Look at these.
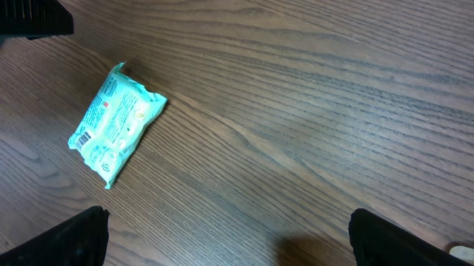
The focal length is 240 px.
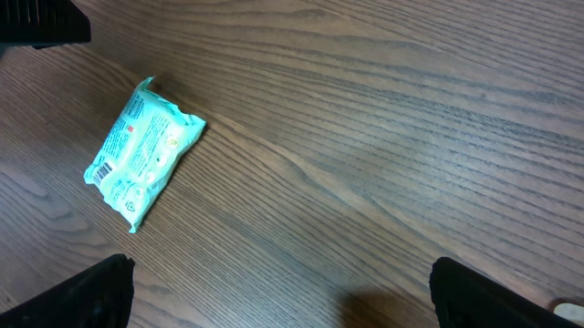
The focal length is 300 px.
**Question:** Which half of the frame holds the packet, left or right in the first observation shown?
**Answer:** left

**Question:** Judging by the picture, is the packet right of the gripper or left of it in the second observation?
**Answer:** left

